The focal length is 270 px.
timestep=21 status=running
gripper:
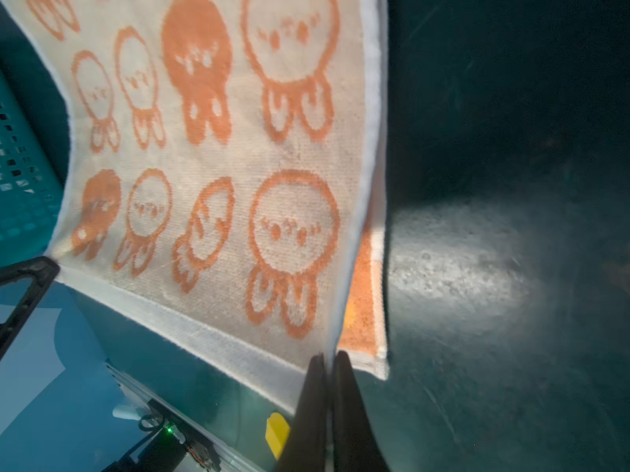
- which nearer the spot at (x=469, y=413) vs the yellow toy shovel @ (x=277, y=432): The spot at (x=469, y=413).
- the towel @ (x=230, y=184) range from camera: 14.2 cm.
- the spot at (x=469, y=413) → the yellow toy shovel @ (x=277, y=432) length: 19.4 cm.
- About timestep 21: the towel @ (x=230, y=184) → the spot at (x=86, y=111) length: 15.0 cm.
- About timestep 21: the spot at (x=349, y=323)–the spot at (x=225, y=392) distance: 24.7 cm.
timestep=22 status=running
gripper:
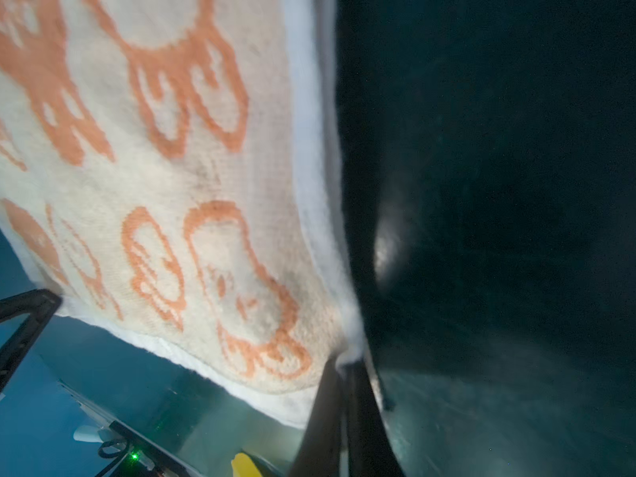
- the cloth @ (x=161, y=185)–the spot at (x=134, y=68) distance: 3.0 cm.
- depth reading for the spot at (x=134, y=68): 6.6 cm.
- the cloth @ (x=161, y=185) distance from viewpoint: 8.4 cm.
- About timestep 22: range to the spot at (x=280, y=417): 13.5 cm.
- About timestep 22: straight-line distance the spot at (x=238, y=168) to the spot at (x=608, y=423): 11.0 cm.
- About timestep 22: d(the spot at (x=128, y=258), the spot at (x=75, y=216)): 3.0 cm.
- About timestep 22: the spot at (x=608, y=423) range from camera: 6.3 cm.
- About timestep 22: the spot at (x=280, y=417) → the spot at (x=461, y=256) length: 11.9 cm.
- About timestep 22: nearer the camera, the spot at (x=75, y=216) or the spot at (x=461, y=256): The spot at (x=461, y=256).
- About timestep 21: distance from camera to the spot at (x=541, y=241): 9.5 cm.
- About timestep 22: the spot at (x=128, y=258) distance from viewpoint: 12.2 cm.
